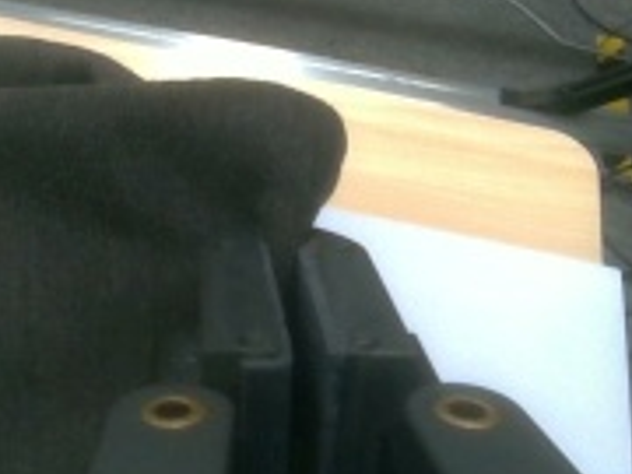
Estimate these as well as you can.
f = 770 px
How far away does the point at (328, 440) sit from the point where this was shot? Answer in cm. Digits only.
8.2

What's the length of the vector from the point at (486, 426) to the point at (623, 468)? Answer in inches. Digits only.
10.7

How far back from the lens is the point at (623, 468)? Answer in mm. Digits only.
313

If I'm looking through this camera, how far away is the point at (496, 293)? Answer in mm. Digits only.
351

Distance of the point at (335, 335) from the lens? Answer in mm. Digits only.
83

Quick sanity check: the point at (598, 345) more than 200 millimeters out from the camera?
Yes.

